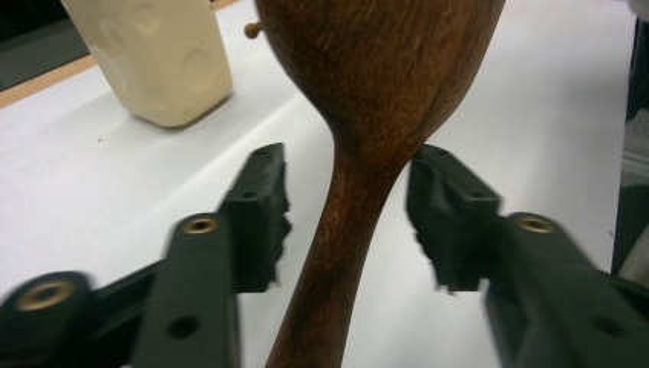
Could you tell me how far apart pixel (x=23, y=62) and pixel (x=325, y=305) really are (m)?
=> approximately 1.810 m
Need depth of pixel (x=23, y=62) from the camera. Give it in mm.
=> approximately 1329 mm
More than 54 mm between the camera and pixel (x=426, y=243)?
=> yes
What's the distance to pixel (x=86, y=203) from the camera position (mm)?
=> approximately 231 mm
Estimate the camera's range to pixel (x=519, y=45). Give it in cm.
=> approximately 35.2 cm
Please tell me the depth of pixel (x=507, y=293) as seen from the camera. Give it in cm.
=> approximately 7.3 cm
